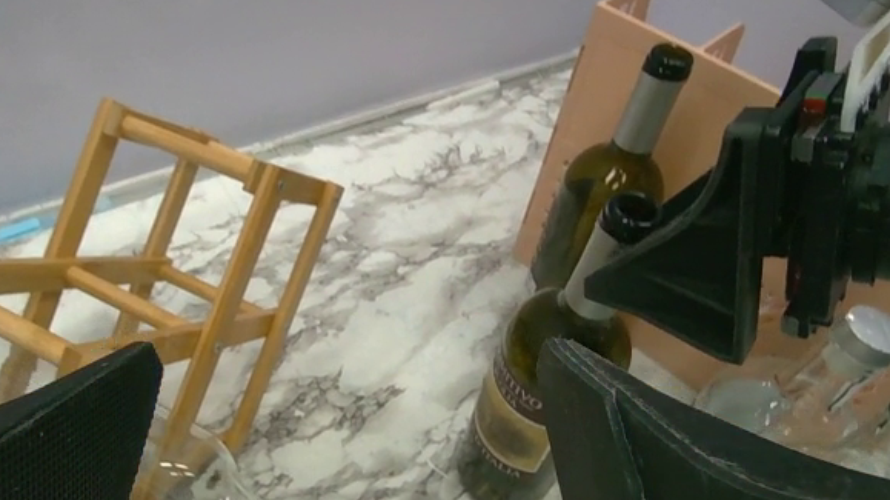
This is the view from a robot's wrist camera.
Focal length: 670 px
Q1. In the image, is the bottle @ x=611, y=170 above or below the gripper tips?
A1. Above

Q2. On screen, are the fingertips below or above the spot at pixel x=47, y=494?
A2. Above

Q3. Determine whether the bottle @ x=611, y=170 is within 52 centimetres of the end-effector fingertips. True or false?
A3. True

